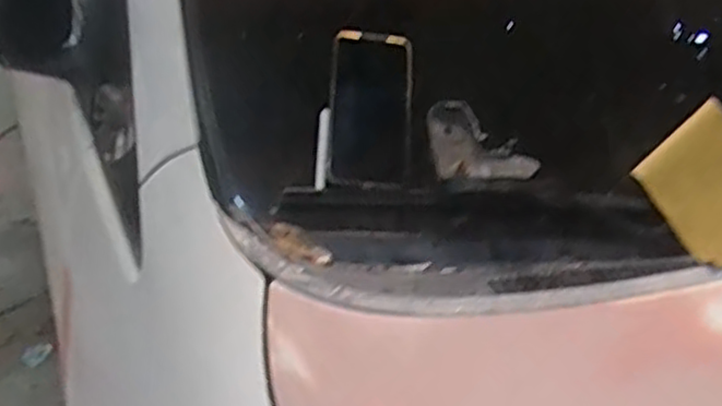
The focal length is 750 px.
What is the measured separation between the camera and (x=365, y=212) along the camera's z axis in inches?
27.45

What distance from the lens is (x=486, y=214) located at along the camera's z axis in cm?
70.9

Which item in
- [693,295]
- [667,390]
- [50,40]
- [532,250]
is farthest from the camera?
[50,40]

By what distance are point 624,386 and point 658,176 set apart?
0.265 metres

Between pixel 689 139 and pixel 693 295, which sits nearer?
pixel 693 295

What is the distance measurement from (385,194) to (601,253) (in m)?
0.217

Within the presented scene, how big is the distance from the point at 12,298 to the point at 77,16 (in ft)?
5.903

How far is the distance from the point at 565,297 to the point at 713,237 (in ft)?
0.603

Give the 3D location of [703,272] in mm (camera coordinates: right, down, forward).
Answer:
(315, 64, 675)

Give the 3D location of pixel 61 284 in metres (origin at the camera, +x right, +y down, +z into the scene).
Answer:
(-0.366, 0.099, 0.938)

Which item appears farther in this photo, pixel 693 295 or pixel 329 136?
pixel 329 136

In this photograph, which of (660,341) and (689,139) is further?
(689,139)

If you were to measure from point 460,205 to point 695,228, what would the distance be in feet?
0.761

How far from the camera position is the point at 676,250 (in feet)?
2.311

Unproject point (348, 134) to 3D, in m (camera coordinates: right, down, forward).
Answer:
(-0.011, -0.066, 0.725)

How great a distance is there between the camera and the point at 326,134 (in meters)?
0.724

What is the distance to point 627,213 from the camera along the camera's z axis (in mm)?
741

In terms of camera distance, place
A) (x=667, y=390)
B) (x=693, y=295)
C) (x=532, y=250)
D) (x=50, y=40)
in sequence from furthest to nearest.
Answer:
(x=50, y=40), (x=532, y=250), (x=693, y=295), (x=667, y=390)

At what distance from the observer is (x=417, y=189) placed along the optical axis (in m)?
0.706

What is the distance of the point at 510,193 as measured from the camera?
0.716 meters

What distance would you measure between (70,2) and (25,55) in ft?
0.286

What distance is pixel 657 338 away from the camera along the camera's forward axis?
60.7 cm

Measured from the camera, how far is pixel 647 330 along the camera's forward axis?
613mm
